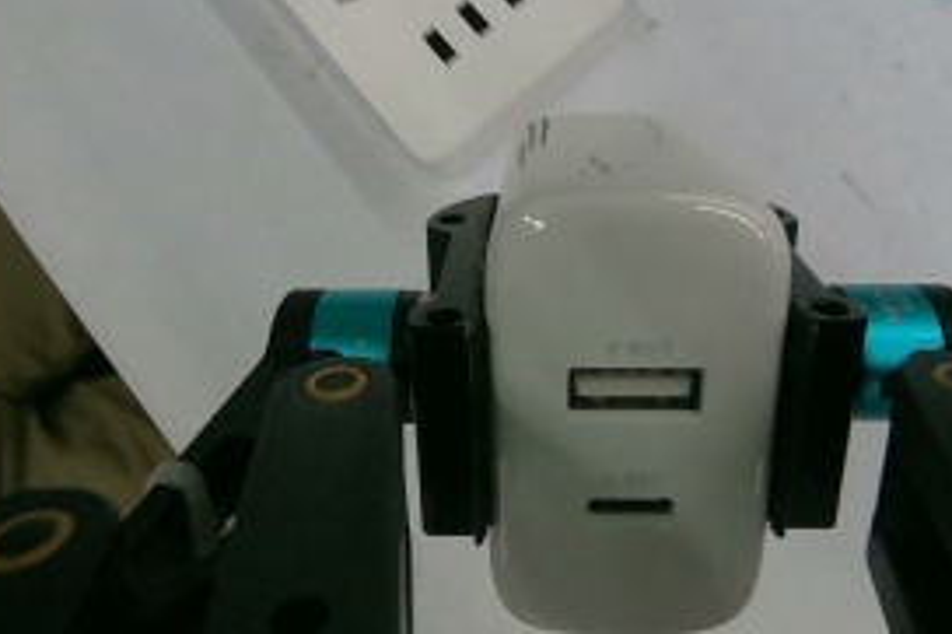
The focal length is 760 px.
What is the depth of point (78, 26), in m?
0.285
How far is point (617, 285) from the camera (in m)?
0.076
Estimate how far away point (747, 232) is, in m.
0.074
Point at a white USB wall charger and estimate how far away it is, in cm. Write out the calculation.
Pixel: (635, 285)
Edges: (495, 373), (778, 373)
Span in the image = 778 - 495 = 283 px
Real span ~ 2.9 cm
Distance = focal length * real span / span in the image = 760 * 2.9 / 283 = 7.8 cm
